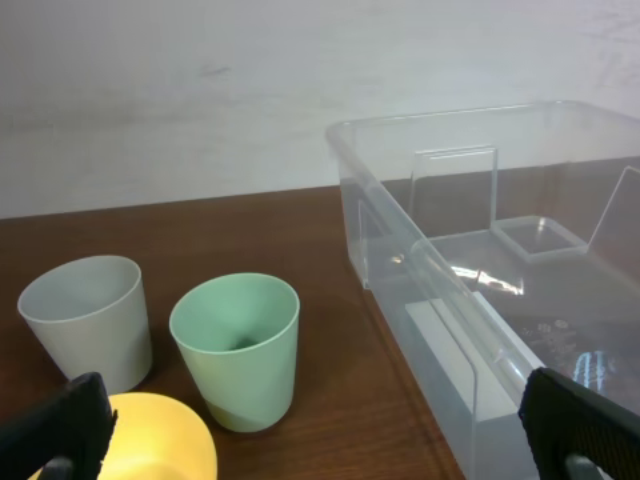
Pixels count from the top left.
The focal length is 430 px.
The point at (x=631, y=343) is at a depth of 337 millimetres.
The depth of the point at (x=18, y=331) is 389 millimetres.
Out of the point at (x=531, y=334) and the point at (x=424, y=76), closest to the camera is the point at (x=531, y=334).
